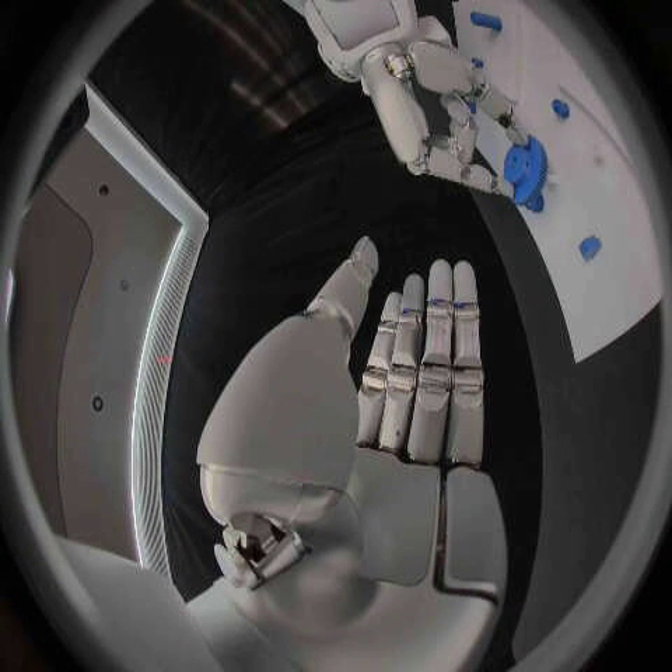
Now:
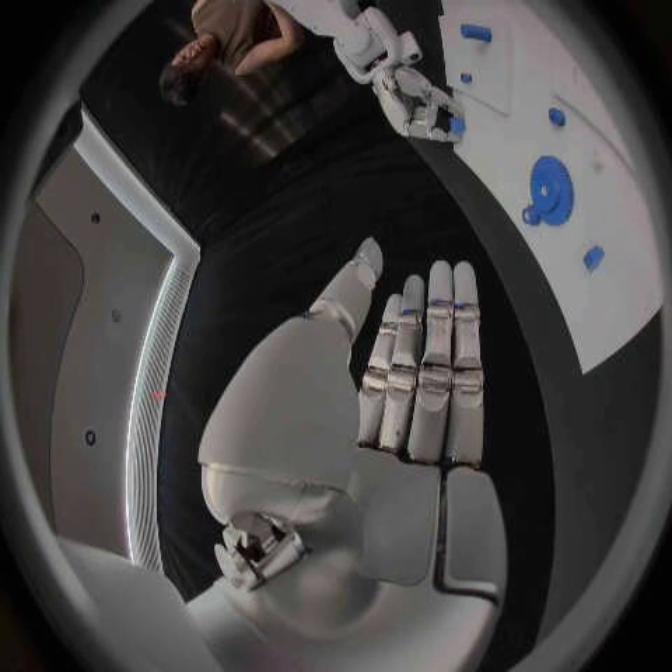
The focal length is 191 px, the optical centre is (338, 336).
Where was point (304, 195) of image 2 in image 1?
[315, 167]
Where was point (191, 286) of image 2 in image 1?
[199, 255]
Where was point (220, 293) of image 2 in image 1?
[229, 262]
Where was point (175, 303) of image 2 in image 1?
[184, 272]
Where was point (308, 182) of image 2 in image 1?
[319, 155]
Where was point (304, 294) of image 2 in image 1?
[317, 266]
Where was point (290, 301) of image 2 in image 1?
[303, 272]
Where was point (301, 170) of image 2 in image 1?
[313, 142]
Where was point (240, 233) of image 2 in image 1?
[249, 203]
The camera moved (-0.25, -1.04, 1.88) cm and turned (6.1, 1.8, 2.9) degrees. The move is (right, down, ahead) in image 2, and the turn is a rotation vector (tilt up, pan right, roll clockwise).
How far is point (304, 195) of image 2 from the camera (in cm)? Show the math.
Match in image 1: (315, 167)
Lens distortion: too large to triangulate
Depth ≈ 112.2 cm
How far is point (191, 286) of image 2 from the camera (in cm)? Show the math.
Match in image 1: (199, 255)
Lens distortion: too large to triangulate
Depth ≈ 134.8 cm
